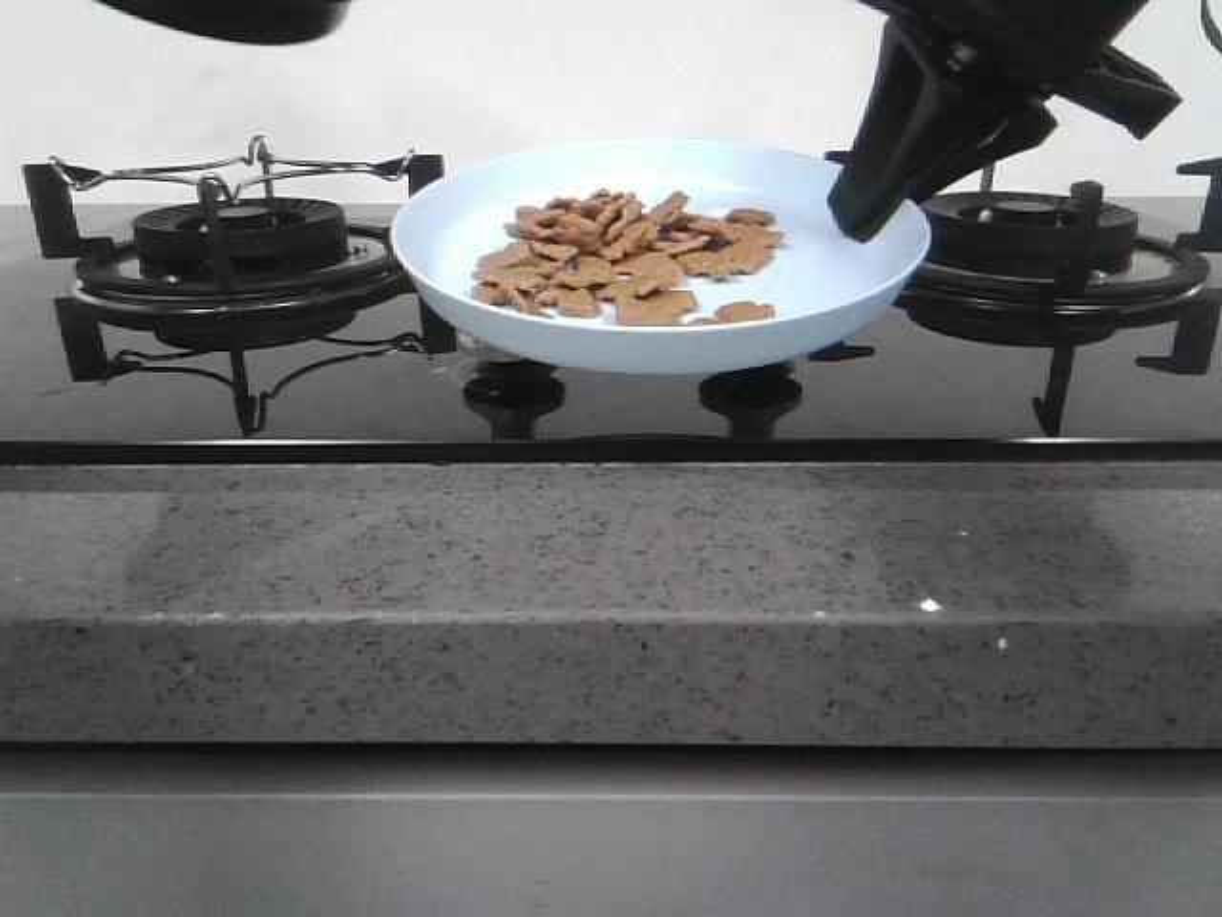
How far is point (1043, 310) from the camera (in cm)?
44.2
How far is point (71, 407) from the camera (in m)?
0.867
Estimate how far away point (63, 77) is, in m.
0.764
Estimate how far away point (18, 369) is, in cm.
85.3
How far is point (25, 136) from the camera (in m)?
0.780
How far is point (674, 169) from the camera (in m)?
0.407
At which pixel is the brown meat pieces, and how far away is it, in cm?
(625, 258), 32.8 cm
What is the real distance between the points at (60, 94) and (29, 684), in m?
0.699
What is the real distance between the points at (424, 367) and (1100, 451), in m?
0.630
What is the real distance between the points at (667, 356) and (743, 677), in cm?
8.9
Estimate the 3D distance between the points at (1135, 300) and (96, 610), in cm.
44.5
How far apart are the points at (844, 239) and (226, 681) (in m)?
0.260
